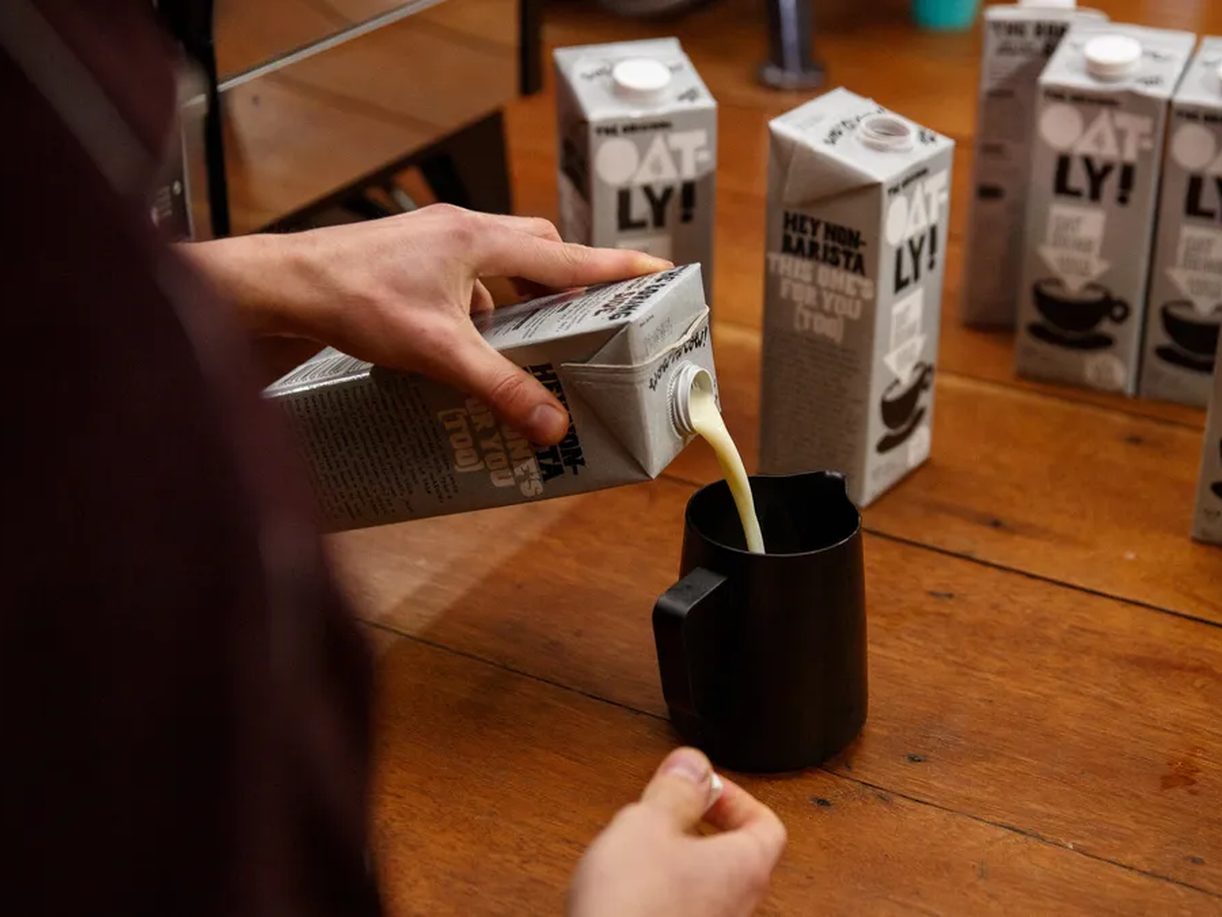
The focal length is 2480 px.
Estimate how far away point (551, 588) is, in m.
1.137
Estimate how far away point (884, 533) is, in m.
1.181
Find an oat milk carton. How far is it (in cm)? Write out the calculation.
Position in the image: (466, 440)
Opposite edges: (310, 468), (708, 349)
Span in pixels = √((708 - 310)² + (468 - 349)²) = 415 px
Actual span ≈ 16.4 cm
Depth = focal length · actual span / span in pixels = 2480 · 16.4 / 415 = 98.0 cm
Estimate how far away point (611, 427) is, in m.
0.963
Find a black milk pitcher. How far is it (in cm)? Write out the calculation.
Position in the image: (766, 625)
Opposite edges: (752, 769), (782, 478)
Span in pixels = √((782 - 752)² + (769 - 478)²) = 293 px
Actual span ≈ 11.6 cm
Depth = focal length · actual span / span in pixels = 2480 · 11.6 / 293 = 98.2 cm
